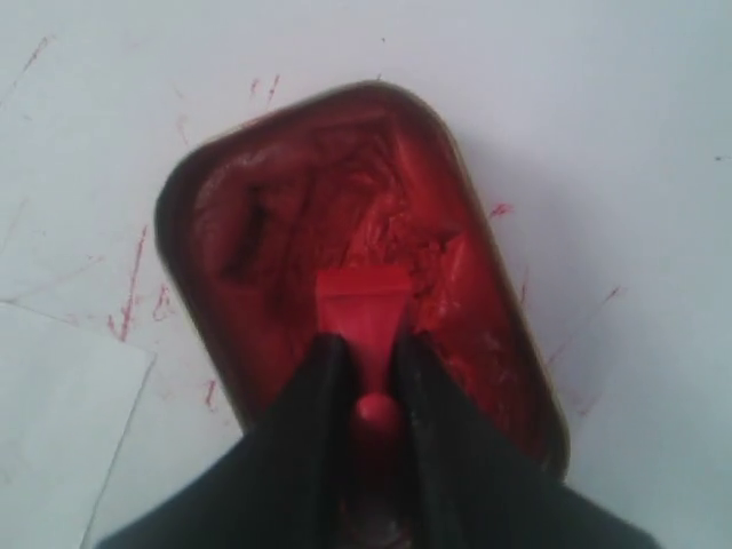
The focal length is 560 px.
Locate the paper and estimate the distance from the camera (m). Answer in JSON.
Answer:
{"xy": [52, 424], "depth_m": 0.164}

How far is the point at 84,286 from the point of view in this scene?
160 millimetres

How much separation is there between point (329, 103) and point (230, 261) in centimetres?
4.5

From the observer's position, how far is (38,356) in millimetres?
161

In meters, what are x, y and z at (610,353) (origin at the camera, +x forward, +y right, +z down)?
(0.177, 0.077, 0.033)

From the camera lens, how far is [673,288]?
0.177 m

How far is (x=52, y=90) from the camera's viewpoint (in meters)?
0.153

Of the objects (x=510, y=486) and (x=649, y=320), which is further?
(x=649, y=320)

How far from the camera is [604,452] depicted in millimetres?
181

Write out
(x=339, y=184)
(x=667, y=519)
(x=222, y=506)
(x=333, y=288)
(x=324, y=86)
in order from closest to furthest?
(x=222, y=506) → (x=333, y=288) → (x=339, y=184) → (x=324, y=86) → (x=667, y=519)

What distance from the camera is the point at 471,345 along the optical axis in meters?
0.141

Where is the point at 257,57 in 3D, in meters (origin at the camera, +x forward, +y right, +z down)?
(0.157, -0.030, -0.053)

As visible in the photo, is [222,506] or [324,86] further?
[324,86]

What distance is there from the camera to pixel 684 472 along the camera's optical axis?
184 mm

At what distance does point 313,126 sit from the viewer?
134mm

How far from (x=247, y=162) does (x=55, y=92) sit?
0.207 feet

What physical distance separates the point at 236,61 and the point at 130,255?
2.44 inches

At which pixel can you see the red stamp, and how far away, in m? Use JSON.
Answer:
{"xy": [364, 307], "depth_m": 0.110}

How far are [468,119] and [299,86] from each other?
5.0cm
